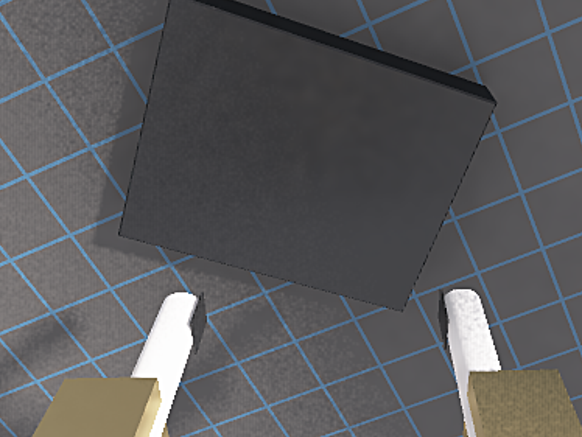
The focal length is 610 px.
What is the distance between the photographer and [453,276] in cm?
28.5

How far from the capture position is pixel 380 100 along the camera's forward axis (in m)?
0.223

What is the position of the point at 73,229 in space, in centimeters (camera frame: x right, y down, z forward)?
(-9.5, 0.4, 29.0)

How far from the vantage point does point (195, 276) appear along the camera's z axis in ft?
0.974

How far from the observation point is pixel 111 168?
273mm

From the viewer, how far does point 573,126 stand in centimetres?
24.4

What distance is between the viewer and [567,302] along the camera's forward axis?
28.7 centimetres

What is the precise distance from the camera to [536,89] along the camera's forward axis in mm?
237

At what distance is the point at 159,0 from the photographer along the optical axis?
0.235 metres
